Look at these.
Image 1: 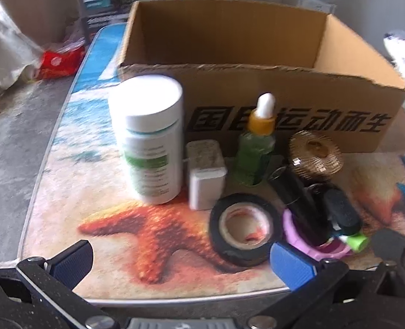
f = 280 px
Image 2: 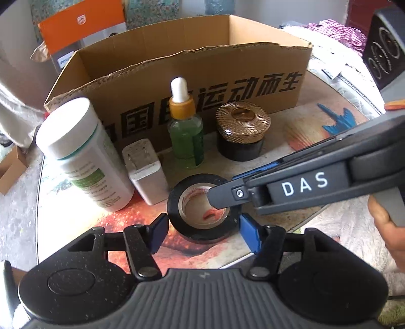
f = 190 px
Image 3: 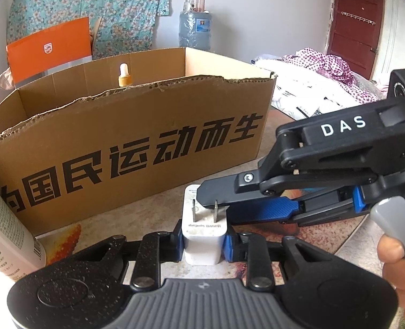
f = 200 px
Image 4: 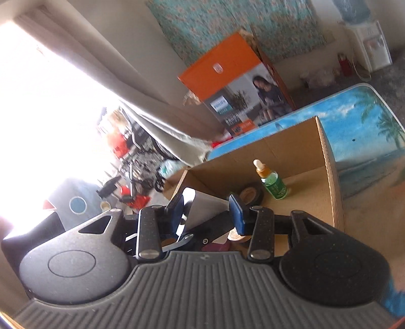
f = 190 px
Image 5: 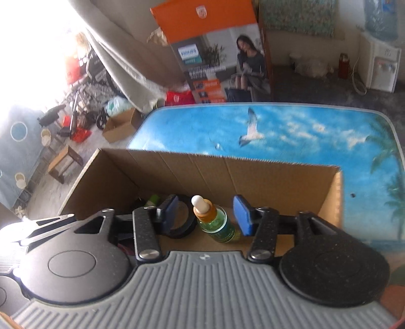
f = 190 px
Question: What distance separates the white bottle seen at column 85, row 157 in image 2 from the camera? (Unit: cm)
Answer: ~11.8 cm

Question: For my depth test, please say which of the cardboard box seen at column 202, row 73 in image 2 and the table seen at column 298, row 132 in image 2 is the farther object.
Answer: the table

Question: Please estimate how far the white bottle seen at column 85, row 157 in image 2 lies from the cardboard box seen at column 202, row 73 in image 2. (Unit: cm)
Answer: ~12.7 cm

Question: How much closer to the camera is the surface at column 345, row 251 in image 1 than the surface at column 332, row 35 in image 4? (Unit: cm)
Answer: 82.5 cm

